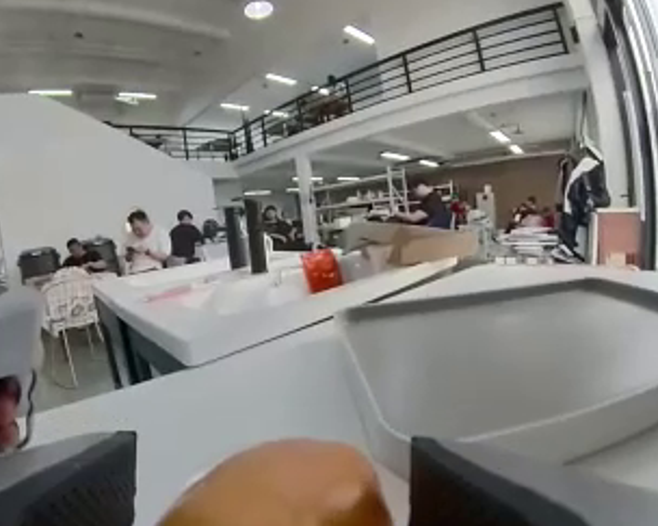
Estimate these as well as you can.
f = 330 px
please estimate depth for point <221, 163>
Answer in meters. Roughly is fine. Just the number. 5.89
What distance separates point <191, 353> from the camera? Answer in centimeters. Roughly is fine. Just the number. 33
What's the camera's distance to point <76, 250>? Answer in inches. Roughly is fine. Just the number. 119
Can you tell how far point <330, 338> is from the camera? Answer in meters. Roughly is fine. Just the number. 0.40
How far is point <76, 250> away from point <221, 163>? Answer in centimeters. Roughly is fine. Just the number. 346
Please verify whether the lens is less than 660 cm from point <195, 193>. yes
